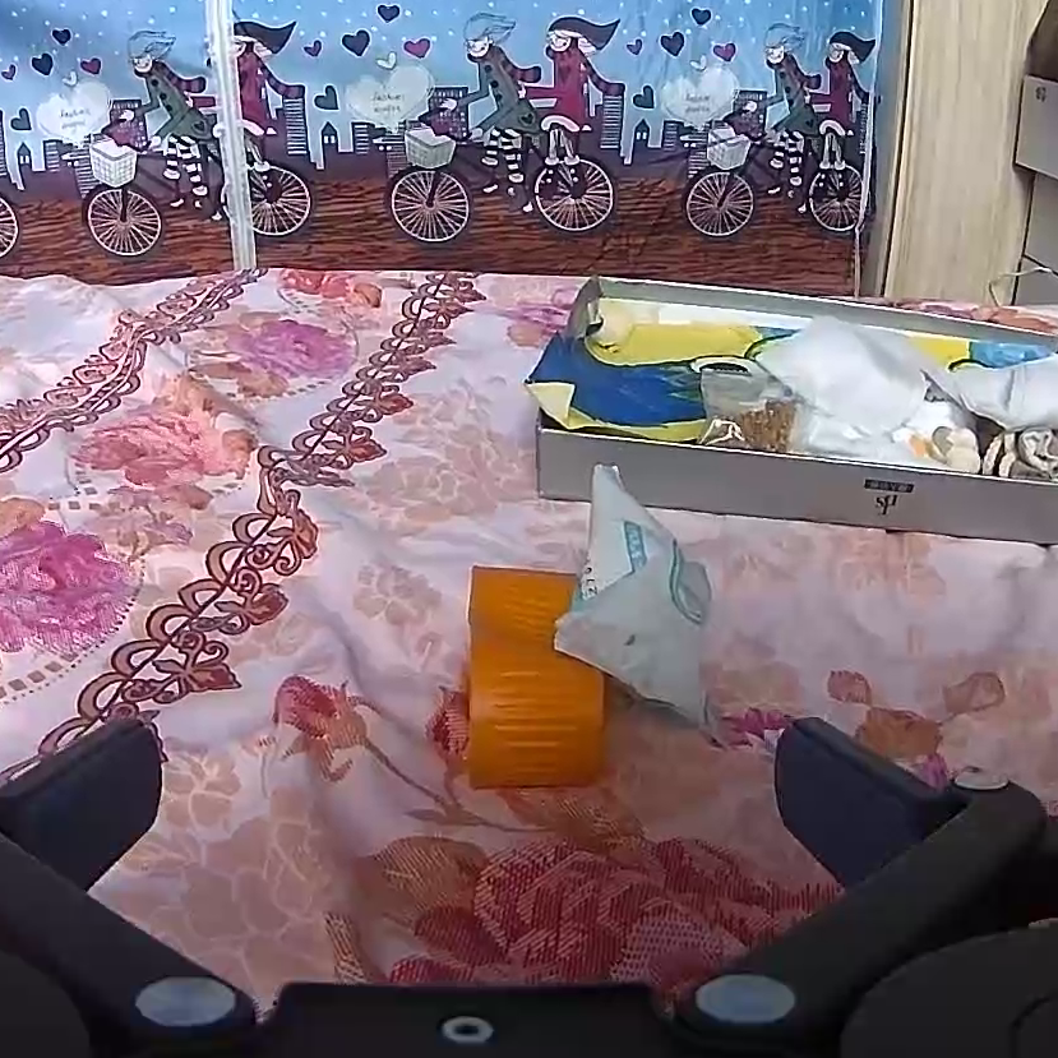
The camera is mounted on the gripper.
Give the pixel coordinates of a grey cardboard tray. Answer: 867,499
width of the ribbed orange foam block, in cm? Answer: 4.1 cm
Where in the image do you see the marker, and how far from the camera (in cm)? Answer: I'd need a view that shows the marker, and this one doesn't.
